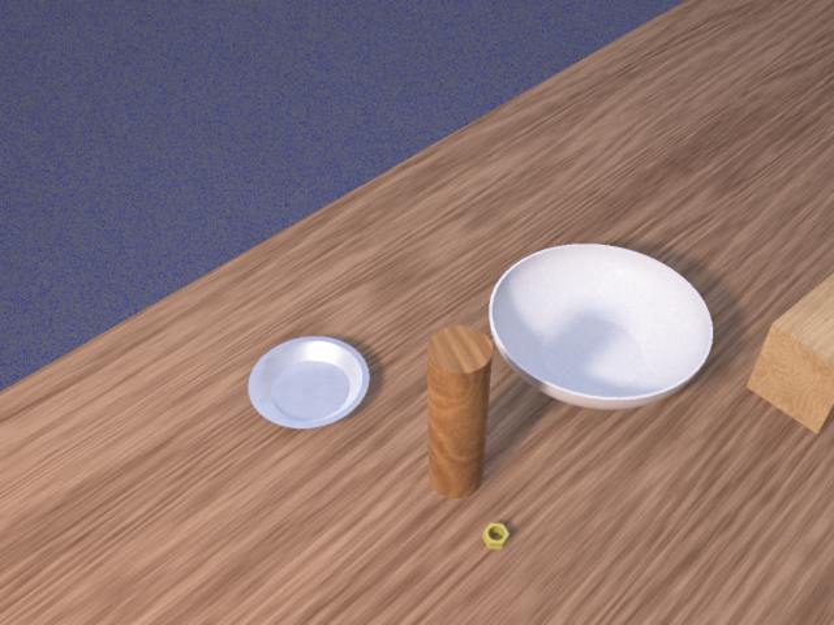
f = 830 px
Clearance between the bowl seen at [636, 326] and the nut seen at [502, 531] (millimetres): 65 mm
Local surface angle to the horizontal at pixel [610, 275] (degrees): 48 deg
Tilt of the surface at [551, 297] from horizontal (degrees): 34 deg
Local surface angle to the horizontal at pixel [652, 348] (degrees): 28 deg
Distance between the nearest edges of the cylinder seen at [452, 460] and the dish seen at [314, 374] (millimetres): 45 mm
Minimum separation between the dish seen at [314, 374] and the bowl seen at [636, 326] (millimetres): 65 mm
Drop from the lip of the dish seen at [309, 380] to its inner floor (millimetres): 7 mm
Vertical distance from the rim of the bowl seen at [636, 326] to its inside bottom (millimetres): 28 mm
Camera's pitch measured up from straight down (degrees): 45 deg
